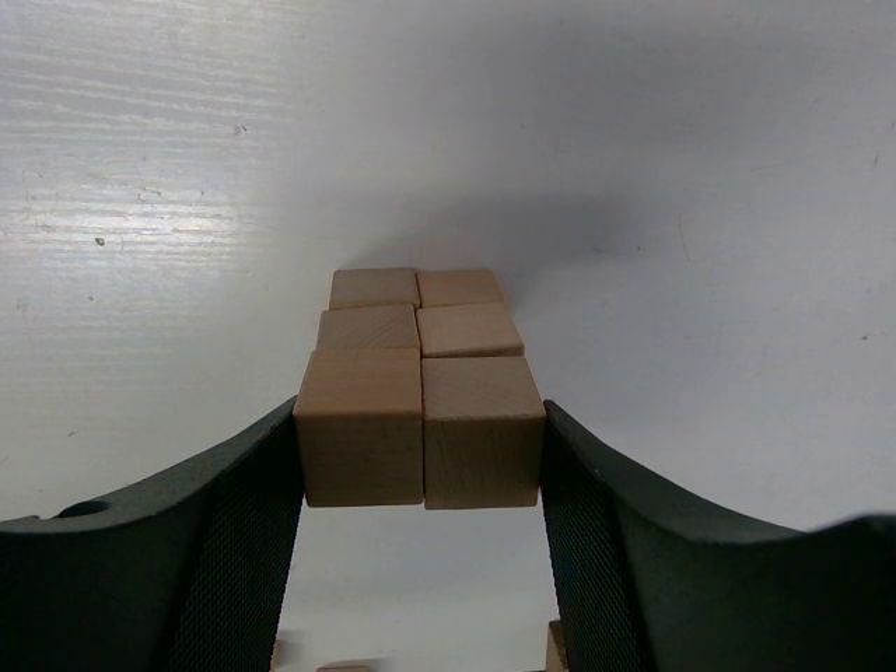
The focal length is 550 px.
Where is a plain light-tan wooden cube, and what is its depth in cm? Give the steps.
Location: (483, 409)
Endpoints: (482, 359), (485, 507)
Apparent size = sqrt((485 - 482)^2 + (507 - 359)^2) = 148 px
Actual size: about 3.9 cm
Distance from the camera = focal length * actual size / apparent size = 550 * 3.9 / 148 = 14.5 cm
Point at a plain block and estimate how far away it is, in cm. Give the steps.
Location: (480, 329)
Endpoints: (419, 331), (516, 329)
Apparent size = sqrt((516 - 419)^2 + (331 - 329)^2) = 97 px
Actual size: about 2.9 cm
Distance from the camera = focal length * actual size / apparent size = 550 * 2.9 / 97 = 16.4 cm
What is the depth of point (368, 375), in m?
0.141
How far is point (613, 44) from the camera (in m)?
0.177
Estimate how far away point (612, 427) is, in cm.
25.7
